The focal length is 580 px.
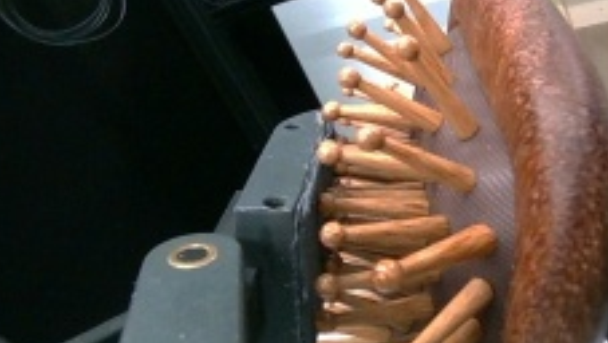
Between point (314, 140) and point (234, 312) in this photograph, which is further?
point (314, 140)

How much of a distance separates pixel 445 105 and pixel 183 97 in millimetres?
1459

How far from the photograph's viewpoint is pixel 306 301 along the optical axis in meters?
0.087

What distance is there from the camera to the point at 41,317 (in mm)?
1360

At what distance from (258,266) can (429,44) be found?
5.2 centimetres

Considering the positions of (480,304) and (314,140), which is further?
(314,140)

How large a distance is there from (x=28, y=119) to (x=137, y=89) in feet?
0.782

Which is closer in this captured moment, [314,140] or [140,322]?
[140,322]

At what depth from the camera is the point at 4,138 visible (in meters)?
1.304

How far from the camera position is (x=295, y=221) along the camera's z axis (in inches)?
3.30

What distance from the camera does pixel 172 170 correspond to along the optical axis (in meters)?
1.507

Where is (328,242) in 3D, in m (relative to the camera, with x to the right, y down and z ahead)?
(0.004, 0.011, 0.091)

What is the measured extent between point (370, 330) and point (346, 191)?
0.023 meters

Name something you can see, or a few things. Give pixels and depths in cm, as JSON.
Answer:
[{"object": "hairbrush", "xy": [539, 202], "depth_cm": 6.8}]

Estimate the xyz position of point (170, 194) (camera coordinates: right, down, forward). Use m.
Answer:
(-0.320, 0.052, 1.510)

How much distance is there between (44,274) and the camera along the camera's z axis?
1360mm

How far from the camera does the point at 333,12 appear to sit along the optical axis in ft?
5.185

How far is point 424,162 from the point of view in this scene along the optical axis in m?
0.089
